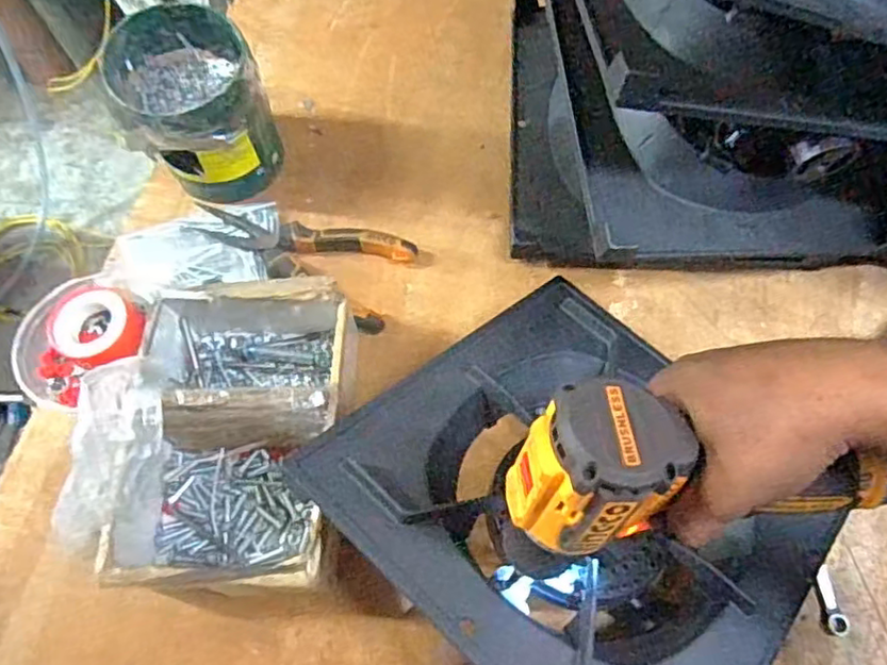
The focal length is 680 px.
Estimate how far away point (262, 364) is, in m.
0.49
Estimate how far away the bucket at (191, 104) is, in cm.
59.8
